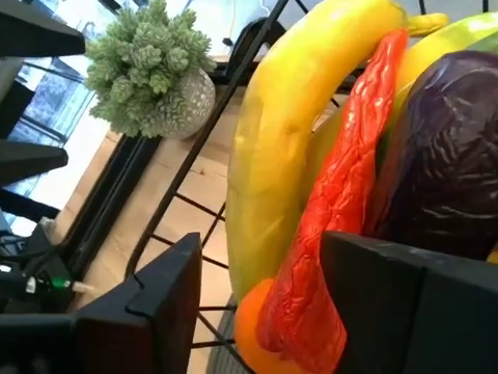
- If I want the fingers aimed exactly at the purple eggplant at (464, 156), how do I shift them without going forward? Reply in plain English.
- 4.9 centimetres to the right and 3.3 centimetres up to line up with the purple eggplant at (464, 156).
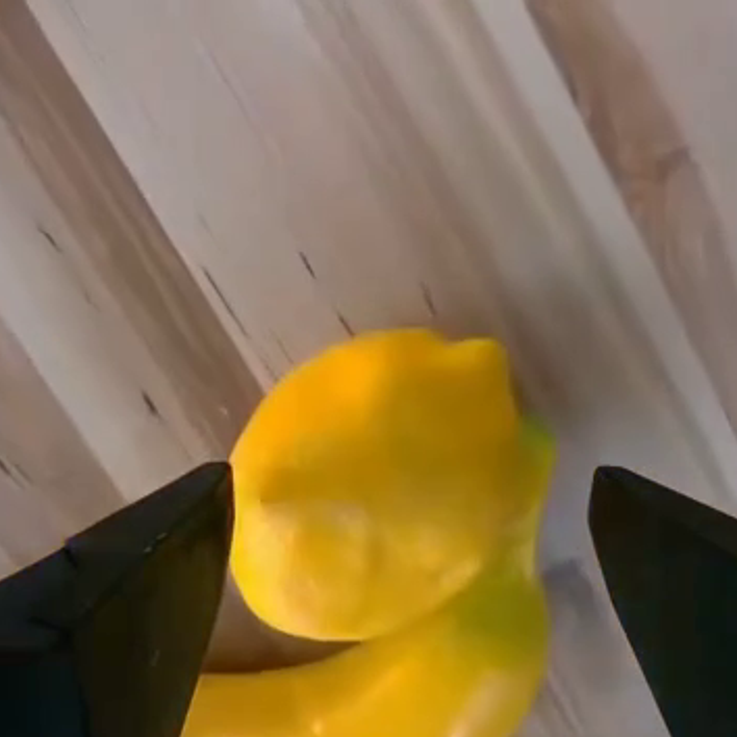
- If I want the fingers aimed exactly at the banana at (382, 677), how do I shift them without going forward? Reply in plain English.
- 0.7 centimetres to the left and 4.9 centimetres down to line up with the banana at (382, 677).
